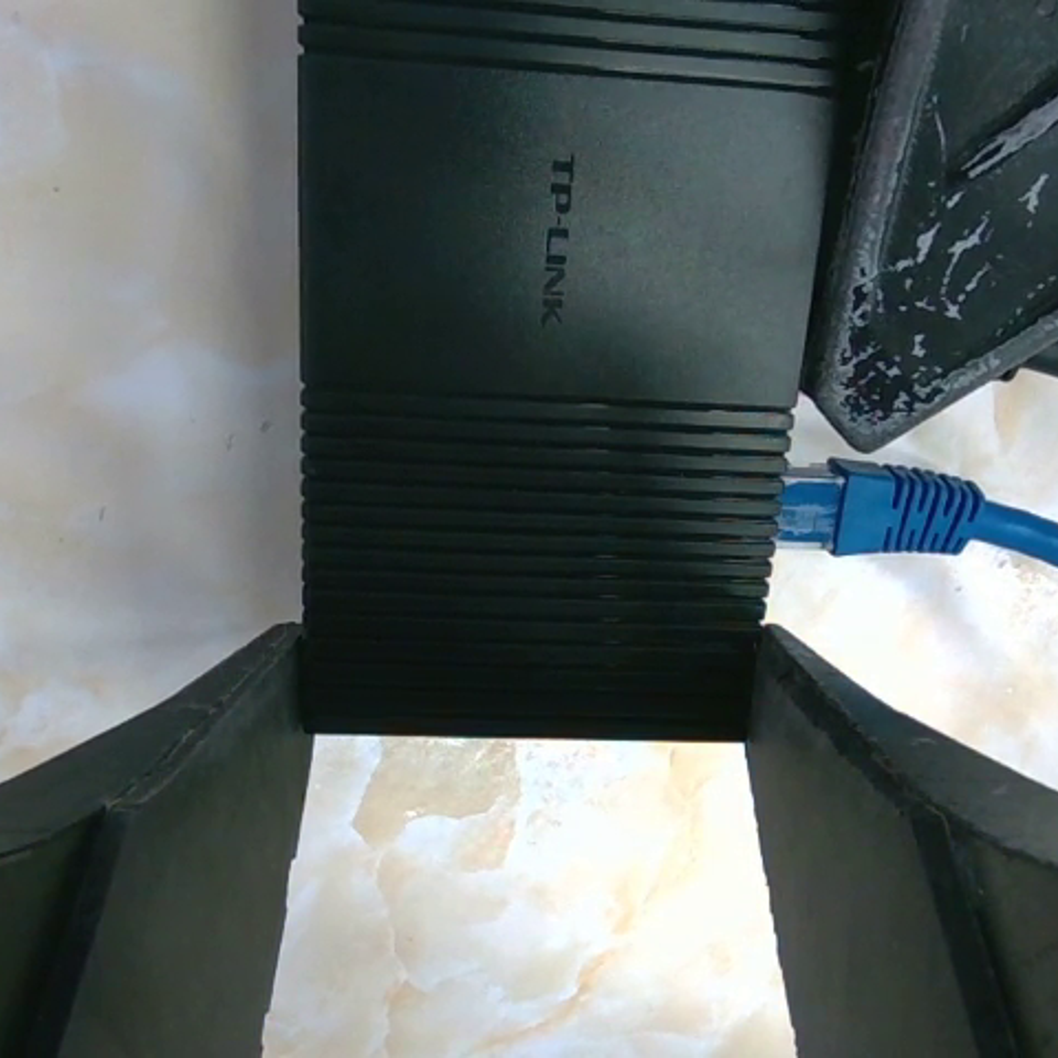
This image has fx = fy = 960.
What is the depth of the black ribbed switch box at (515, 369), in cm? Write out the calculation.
True size: about 6.4 cm
Endpoints: (303, 369), (799, 369)
Apparent size = 799 - 303 = 496 px
Distance from the camera = focal length * true size / apparent size = 960 * 6.4 / 496 = 12.4 cm
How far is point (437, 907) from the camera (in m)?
0.181
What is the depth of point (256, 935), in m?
0.115
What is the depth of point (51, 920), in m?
0.066
